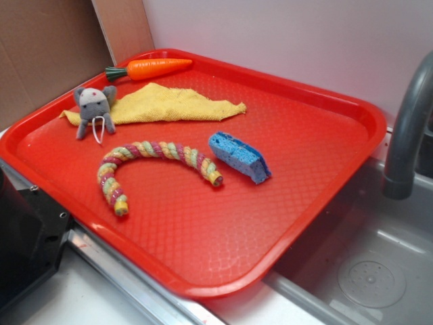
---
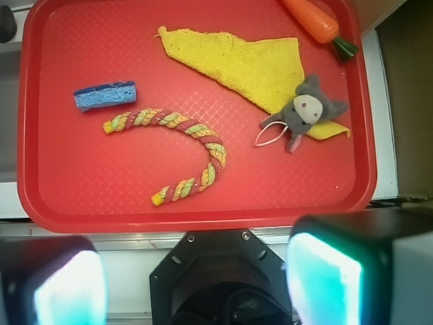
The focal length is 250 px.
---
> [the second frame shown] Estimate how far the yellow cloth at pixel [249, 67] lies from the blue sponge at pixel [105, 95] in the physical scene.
164 millimeters
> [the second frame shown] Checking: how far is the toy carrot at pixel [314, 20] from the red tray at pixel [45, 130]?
342 millimeters
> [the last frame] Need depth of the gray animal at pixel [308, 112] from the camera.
255 millimeters
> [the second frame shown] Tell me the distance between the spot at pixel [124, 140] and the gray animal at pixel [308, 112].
199 millimeters
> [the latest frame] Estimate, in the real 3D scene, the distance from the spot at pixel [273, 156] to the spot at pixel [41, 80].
289 millimeters
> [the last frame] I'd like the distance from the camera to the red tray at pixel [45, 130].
270 millimeters
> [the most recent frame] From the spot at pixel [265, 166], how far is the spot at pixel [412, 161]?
178 millimeters
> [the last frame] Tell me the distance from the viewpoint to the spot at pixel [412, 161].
294 millimeters
